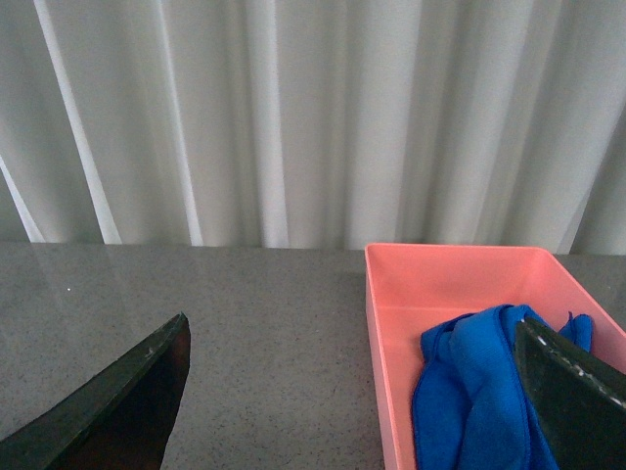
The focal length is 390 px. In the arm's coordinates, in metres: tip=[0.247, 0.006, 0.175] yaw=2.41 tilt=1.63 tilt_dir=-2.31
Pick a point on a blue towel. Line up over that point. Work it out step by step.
Blue towel: pixel (479, 393)
Where the gripper would land: below the picture
Error right in the picture ≈ 0.153 m
Error up in the picture ≈ 0.195 m
Picture right, in the arm's axes = (cos(yaw), sin(yaw)) = (cos(2.41), sin(2.41)) = (-0.744, 0.668)
Picture up, in the arm's axes = (-sin(yaw), cos(yaw)) = (-0.668, -0.744)
Move = error right × picture right + error up × picture up = 0.153 × (-0.744, 0.668) + 0.195 × (-0.668, -0.744) = (-0.244, -0.043) m
Target = tip + move = (0.247, 0.006) + (-0.244, -0.043) = (0.003, -0.037) m
Distance to move = √((-0.244)² + (-0.043)²) = 0.248 m
Lined up already (within 0.02 m)? 0.248 ≥ 0.02, so no
